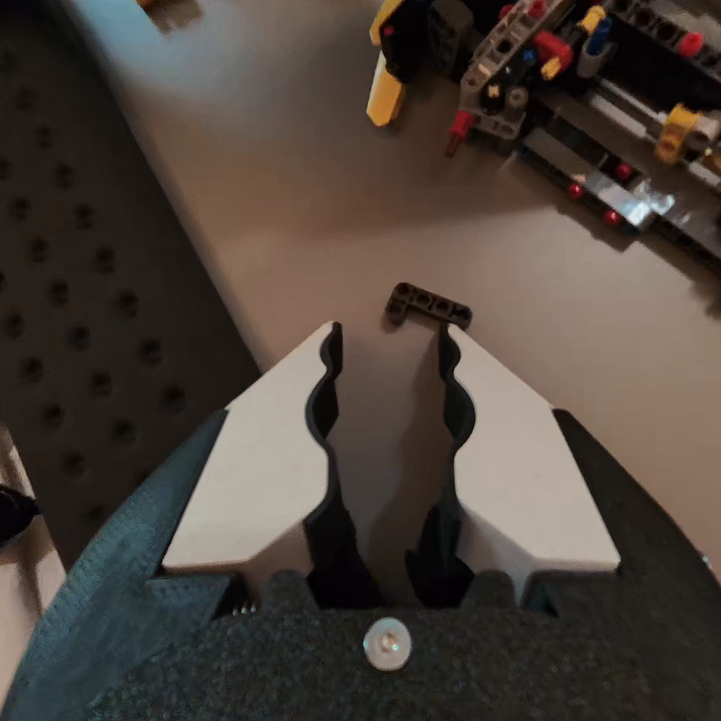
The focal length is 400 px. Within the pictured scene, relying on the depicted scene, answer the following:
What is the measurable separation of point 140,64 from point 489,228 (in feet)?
0.606

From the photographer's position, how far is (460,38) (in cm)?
14.2

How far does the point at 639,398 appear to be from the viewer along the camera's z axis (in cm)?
13.2

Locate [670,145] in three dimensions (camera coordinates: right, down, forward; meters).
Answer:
(0.106, -0.073, 0.127)

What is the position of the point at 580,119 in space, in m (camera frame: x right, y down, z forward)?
(0.081, -0.087, 0.140)

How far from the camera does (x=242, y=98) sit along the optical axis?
18.8cm

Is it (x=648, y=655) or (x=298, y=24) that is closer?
(x=648, y=655)

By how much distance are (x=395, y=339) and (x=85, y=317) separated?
0.121 metres

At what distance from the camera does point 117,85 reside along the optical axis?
0.206 m

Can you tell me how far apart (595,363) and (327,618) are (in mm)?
129

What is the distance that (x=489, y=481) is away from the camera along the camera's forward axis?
0.073 m

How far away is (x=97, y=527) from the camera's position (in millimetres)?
154

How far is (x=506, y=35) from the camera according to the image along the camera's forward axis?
13.3 centimetres

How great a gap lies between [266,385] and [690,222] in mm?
148

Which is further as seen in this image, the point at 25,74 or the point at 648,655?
the point at 25,74

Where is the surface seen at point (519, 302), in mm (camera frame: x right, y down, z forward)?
(62, -22, 147)

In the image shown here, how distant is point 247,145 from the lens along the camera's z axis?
184 mm

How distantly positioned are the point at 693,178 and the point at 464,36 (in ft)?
0.321

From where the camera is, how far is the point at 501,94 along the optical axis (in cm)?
13.1
